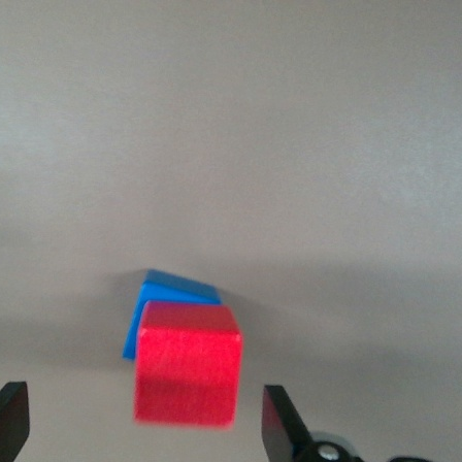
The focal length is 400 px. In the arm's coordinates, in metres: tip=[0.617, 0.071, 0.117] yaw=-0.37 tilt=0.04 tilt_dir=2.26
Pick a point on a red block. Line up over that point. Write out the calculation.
Red block: pixel (190, 342)
Where the gripper would land: (151, 382)
Gap right in the picture ≈ 0.017 m
Gap up in the picture ≈ 0.018 m
Picture right, in the arm's axes = (cos(yaw), sin(yaw)) = (cos(-0.37), sin(-0.37)) = (0.932, -0.362)
Picture up, in the arm's axes = (-sin(yaw), cos(yaw)) = (0.362, 0.932)
Move = gap right · picture right + gap up · picture up = 0.017 · (0.932, -0.362) + 0.018 · (0.362, 0.932) = (0.022, 0.011) m
Target = tip + move = (0.617, 0.071) + (0.022, 0.011) = (0.639, 0.082) m
Length of the move = √(0.022² + 0.011²) = 0.025 m
Lined up to begin with (within 0.02 m)? 0.025 ≥ 0.02, so no
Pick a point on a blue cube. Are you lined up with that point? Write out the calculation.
Blue cube: pixel (160, 286)
Where the gripper would land: (151, 382)
Gap right in the picture ≈ 0.000 m
Gap up in the picture ≈ 0.030 m
Picture right, in the arm's axes = (cos(yaw), sin(yaw)) = (cos(-0.37), sin(-0.37)) = (0.932, -0.362)
Picture up, in the arm's axes = (-sin(yaw), cos(yaw)) = (0.362, 0.932)
Move = gap right · picture right + gap up · picture up = 0.000 · (0.932, -0.362) + 0.030 · (0.362, 0.932) = (0.011, 0.028) m
Target = tip + move = (0.617, 0.071) + (0.011, 0.028) = (0.628, 0.099) m
Length of the move = √(0.011² + 0.028²) = 0.030 m
Lined up (within 0.02 m)? 0.030 ≥ 0.02, so no
